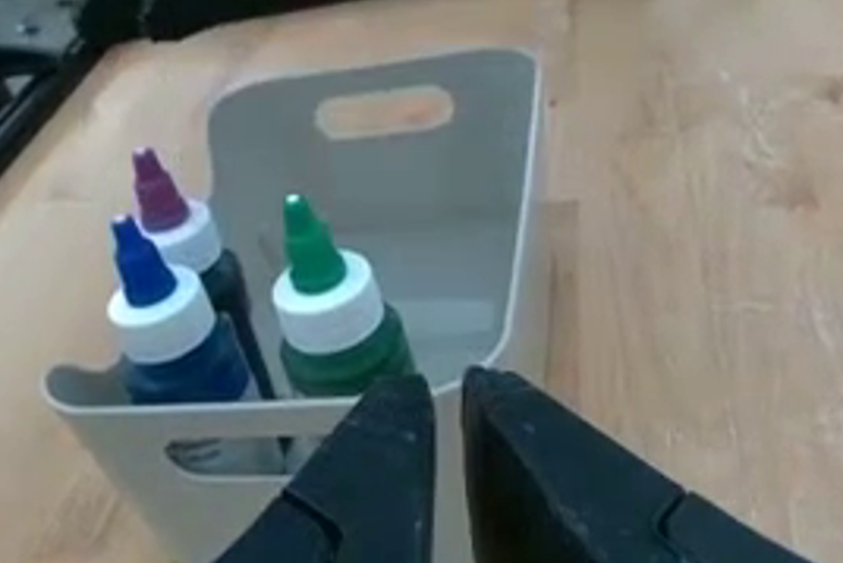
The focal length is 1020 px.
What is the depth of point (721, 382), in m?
0.345
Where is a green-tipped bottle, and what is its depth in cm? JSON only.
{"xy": [344, 350], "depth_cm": 26.6}
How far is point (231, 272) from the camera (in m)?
0.320
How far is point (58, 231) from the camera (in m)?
0.571
